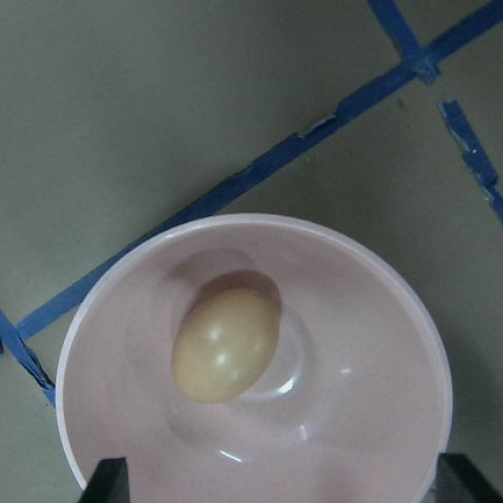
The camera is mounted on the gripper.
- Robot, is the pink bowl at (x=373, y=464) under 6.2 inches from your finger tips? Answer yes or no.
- Yes
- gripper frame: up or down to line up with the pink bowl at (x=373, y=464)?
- Down
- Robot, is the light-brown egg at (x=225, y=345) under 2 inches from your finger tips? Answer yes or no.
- No
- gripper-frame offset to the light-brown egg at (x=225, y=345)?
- Left by 0.7 inches, then up by 0.9 inches, then forward by 2.9 inches
